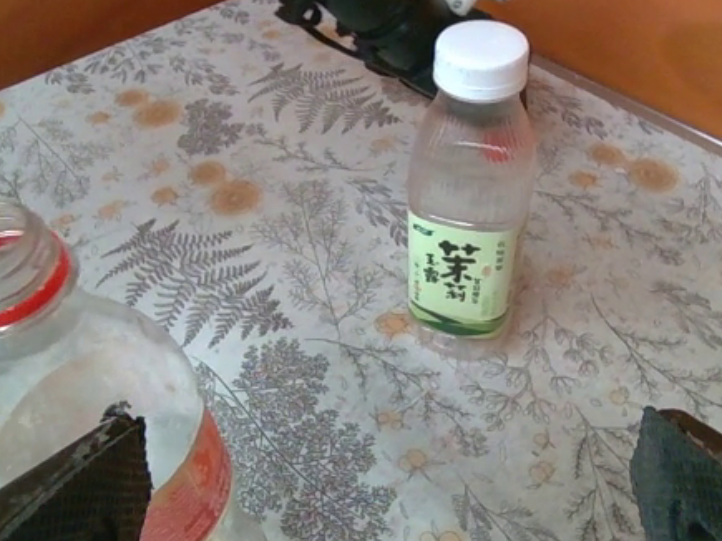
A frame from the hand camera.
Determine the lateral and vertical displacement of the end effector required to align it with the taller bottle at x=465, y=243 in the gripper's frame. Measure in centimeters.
right 4.0cm, then down 7.8cm
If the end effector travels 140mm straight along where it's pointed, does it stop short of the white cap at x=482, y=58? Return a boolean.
true
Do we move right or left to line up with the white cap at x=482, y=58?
right
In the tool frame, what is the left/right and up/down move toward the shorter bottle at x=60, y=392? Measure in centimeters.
left 8.0cm, then down 3.5cm
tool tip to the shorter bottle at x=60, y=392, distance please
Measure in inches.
approximately 4.0in
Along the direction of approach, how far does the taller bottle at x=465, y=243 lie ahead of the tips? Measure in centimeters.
approximately 21.1cm
